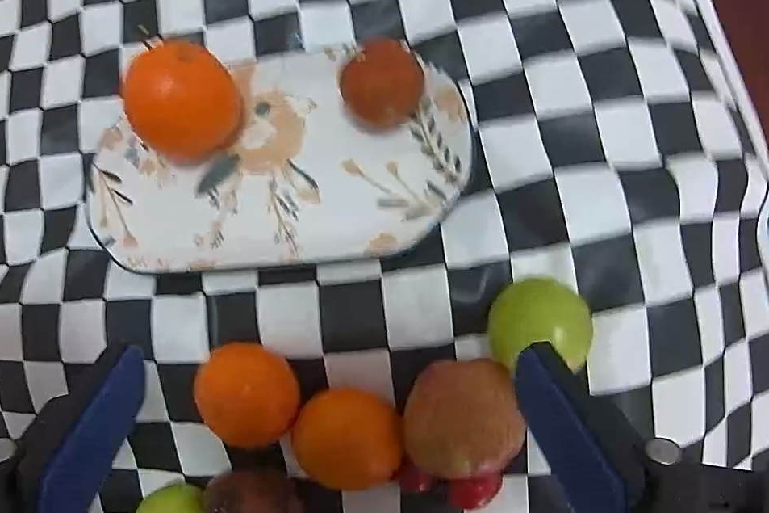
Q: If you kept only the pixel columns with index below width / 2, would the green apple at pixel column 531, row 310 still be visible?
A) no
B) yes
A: A) no
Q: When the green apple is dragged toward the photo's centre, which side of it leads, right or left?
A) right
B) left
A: B) left
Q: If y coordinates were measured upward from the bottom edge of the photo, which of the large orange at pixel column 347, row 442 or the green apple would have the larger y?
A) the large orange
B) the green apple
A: B) the green apple
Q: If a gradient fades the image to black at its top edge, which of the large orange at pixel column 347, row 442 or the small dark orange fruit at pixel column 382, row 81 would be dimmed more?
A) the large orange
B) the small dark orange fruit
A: B) the small dark orange fruit
